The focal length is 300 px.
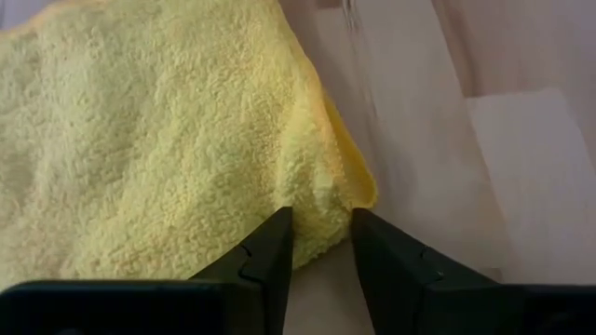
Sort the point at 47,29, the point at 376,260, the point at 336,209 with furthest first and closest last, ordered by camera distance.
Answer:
the point at 47,29 → the point at 336,209 → the point at 376,260

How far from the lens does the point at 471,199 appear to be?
0.118 metres

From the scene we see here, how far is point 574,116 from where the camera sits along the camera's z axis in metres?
0.129

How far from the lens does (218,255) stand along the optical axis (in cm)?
10.9

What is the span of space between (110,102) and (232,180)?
0.210 feet

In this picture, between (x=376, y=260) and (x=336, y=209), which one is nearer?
(x=376, y=260)

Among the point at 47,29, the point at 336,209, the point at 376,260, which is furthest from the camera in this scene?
the point at 47,29

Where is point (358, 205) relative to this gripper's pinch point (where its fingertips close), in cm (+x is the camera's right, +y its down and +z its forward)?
(1.1, -0.6, 0.0)

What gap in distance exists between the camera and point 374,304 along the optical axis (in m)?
0.084

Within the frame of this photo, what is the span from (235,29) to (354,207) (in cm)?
9.2

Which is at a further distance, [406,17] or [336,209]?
[406,17]

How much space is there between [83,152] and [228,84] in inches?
2.55

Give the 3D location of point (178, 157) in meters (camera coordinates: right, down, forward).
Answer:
(-0.049, -0.005, 0.120)

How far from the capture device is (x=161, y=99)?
127mm

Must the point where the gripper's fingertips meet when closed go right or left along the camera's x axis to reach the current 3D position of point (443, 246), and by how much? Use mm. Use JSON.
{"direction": "right", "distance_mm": 44}

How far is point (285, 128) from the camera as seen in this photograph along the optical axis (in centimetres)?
11.8

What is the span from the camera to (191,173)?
0.384 ft

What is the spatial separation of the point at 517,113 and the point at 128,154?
165mm

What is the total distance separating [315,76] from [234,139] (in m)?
0.041

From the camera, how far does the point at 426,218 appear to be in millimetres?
116

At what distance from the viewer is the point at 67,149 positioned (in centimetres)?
12.2

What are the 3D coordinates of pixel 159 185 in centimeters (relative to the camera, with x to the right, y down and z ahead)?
(-5.5, 0.6, 11.8)

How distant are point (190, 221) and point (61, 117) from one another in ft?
0.241

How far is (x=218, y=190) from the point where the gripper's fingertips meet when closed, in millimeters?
43

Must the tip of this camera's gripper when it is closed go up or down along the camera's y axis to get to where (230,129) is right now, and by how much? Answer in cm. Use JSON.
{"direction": "up", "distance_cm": 3.5}

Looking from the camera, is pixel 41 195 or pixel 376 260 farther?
pixel 41 195

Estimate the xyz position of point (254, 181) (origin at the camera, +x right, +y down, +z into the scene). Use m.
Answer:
(-0.018, 0.005, 0.116)
